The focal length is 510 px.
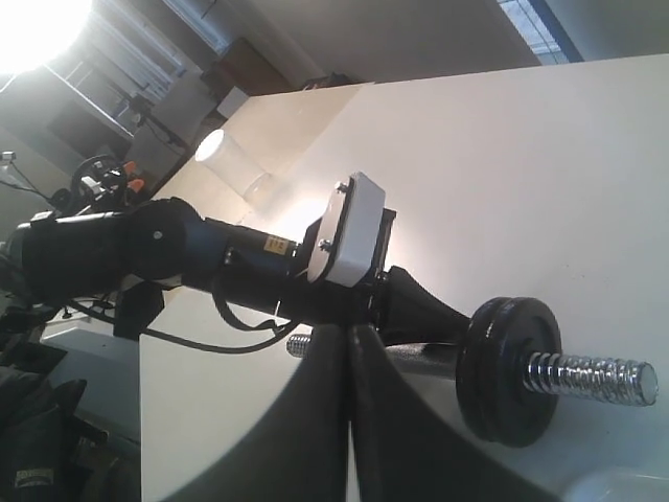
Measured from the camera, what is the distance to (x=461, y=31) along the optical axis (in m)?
1.38

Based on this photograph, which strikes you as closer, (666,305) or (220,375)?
(666,305)

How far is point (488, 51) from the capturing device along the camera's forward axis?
4.461 ft

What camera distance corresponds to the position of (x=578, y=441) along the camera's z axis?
0.31 m

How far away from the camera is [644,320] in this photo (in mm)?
333

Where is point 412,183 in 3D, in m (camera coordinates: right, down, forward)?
(0.100, -0.057, 0.649)

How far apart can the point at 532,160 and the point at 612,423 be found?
27.6 cm

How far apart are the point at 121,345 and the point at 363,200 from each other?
164.8 cm

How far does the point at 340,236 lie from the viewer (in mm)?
313

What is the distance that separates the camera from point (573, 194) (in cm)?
44.5

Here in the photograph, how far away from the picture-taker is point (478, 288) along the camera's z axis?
454mm

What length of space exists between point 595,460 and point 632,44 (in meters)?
0.99

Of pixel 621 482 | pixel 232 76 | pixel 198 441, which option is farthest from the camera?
pixel 232 76

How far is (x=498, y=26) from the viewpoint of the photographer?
4.058ft

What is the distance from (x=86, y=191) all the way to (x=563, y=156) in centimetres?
142.4

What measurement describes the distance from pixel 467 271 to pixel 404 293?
155 mm

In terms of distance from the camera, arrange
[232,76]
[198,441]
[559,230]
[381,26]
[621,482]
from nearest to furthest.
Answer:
1. [621,482]
2. [559,230]
3. [198,441]
4. [381,26]
5. [232,76]

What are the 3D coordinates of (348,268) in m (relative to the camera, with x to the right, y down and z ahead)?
(0.010, 0.024, 0.315)

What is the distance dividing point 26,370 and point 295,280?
156.7 cm

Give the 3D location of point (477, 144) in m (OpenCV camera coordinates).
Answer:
(0.167, -0.097, 0.599)

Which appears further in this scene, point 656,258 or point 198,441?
point 198,441

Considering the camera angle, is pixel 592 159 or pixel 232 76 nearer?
pixel 592 159

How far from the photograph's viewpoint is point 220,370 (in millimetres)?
733
